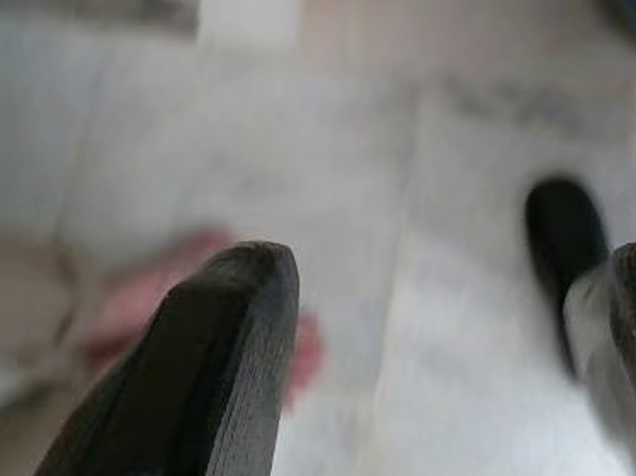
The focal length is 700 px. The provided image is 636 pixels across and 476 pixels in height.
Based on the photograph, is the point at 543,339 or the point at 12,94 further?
the point at 12,94

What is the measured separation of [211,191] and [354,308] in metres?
0.188

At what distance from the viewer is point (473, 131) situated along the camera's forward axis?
0.643m

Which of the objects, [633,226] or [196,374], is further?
[633,226]

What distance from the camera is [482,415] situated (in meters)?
0.646

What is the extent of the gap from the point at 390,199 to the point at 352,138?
2.76 inches

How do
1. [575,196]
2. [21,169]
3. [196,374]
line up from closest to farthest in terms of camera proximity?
[196,374] → [575,196] → [21,169]

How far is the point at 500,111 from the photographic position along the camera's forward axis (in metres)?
0.636

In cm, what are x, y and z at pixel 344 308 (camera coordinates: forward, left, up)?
(67.7, -2.6, -6.8)

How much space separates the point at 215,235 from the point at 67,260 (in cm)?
15.6

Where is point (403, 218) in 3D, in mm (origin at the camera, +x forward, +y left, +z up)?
(661, -83, 19)

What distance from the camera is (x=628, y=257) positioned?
0.094m

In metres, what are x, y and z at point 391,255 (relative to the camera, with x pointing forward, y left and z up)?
(0.664, -0.072, -0.017)

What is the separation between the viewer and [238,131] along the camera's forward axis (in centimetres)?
70.4

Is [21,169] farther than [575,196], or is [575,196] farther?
[21,169]

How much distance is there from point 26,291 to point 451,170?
0.370 metres

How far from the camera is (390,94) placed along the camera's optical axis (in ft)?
2.171

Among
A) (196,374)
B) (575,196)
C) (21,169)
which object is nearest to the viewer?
(196,374)

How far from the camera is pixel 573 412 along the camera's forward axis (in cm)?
62.4

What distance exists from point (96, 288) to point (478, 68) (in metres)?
0.396

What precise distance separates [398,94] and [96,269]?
0.317 m

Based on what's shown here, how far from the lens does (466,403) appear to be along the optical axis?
0.649 meters

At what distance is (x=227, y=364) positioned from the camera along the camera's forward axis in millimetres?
69
